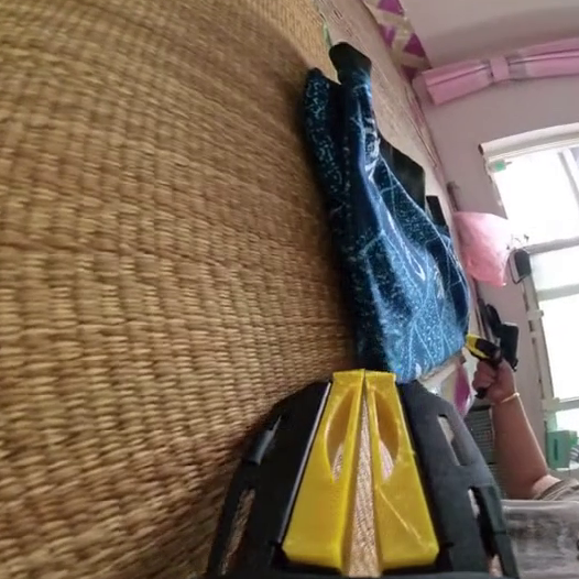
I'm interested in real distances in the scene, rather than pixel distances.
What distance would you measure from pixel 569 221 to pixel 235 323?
2352mm

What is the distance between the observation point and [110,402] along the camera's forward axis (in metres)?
0.095

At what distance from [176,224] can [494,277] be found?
1500mm

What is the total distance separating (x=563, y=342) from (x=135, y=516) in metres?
2.268

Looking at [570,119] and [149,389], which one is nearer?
[149,389]

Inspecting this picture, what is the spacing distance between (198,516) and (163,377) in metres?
0.055

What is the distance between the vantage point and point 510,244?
4.187 ft

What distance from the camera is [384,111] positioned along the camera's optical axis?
0.695 metres

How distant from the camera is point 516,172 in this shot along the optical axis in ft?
5.797

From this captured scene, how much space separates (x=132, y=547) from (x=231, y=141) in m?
0.207

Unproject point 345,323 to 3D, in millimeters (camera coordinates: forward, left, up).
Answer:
(237, -42, -25)

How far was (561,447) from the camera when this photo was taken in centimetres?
120.7

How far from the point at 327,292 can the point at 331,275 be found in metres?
0.019

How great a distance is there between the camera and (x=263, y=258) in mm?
184

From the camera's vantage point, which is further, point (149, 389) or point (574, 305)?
point (574, 305)

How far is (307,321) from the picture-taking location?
0.649 ft

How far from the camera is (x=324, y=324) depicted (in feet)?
0.698

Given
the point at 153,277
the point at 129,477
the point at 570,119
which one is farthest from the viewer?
the point at 570,119

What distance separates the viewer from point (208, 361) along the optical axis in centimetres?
13.1

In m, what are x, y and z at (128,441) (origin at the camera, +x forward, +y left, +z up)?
(0.093, 0.058, -0.047)

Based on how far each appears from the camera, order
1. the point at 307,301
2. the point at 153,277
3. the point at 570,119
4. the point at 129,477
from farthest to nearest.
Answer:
the point at 570,119, the point at 307,301, the point at 153,277, the point at 129,477

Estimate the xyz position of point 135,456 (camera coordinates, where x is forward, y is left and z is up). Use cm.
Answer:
(9.3, 5.6, -5.3)
